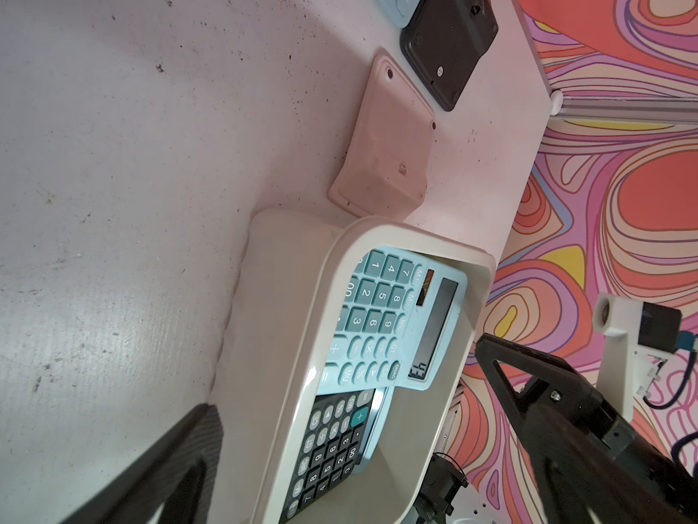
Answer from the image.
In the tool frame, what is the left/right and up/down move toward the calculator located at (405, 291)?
1.5 cm right, 5.3 cm down.

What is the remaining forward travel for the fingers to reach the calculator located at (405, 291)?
Approx. 15.4 cm.

